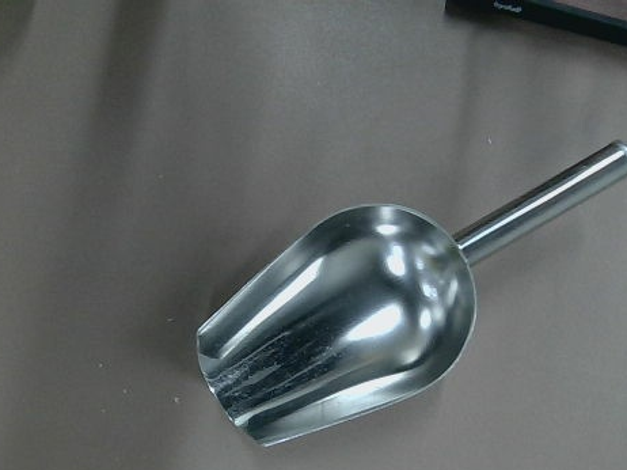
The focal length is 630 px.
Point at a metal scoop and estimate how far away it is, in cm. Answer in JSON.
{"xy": [357, 319], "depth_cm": 32.9}
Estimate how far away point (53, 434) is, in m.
0.335
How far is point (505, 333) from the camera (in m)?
0.353
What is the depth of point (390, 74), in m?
0.350
